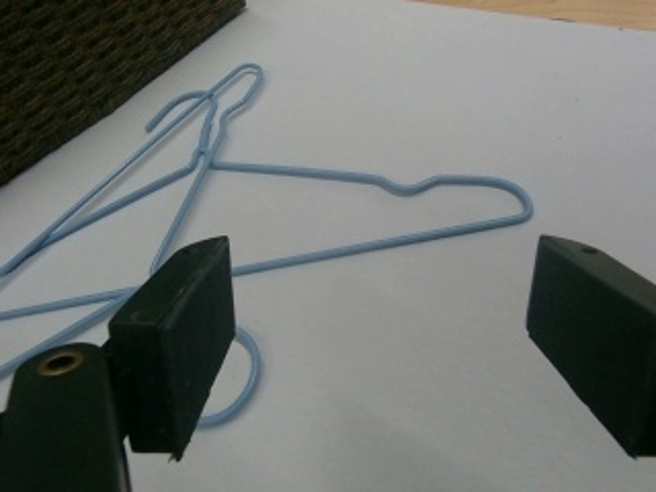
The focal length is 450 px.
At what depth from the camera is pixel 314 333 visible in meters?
0.222

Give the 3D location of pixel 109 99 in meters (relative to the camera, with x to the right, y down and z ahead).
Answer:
(-0.189, -0.127, 0.388)

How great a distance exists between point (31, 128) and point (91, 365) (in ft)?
1.213

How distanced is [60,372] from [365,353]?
0.522 feet

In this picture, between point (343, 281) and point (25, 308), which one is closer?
point (343, 281)

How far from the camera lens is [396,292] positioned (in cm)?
22.6

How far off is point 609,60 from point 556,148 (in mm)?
96

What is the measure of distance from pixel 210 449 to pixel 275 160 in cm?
18.6

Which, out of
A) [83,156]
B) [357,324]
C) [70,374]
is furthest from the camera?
[83,156]

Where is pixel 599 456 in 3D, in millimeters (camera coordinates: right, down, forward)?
(103, 80, 165)

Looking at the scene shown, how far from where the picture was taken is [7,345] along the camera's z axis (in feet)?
0.857

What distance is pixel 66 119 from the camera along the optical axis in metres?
0.371

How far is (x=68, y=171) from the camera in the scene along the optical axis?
0.353 m

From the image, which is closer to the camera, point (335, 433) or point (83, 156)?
point (335, 433)

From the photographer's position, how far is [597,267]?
81 mm

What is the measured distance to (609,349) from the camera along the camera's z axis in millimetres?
75

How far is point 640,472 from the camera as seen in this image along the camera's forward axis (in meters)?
0.159
